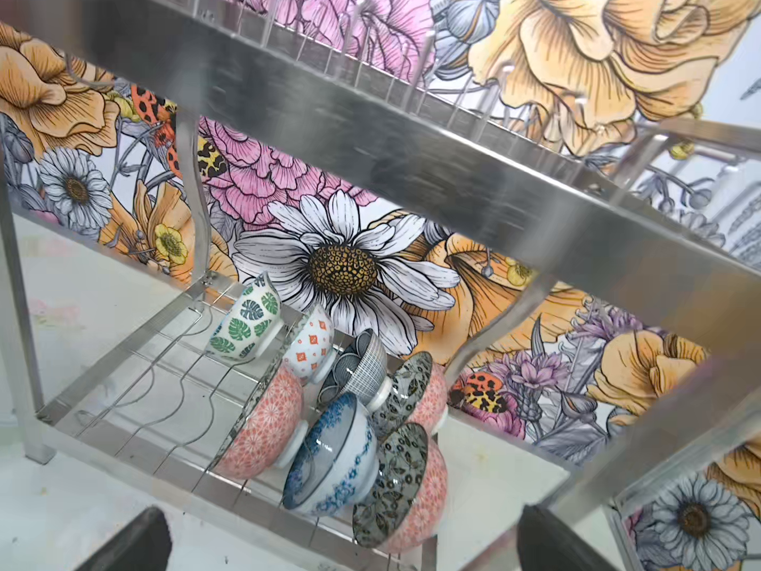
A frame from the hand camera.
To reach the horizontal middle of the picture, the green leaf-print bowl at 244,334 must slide right.
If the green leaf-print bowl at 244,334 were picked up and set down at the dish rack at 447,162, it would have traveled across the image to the right.
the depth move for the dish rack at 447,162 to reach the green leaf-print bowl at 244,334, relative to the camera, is farther
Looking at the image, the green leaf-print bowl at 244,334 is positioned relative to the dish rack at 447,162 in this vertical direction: down.
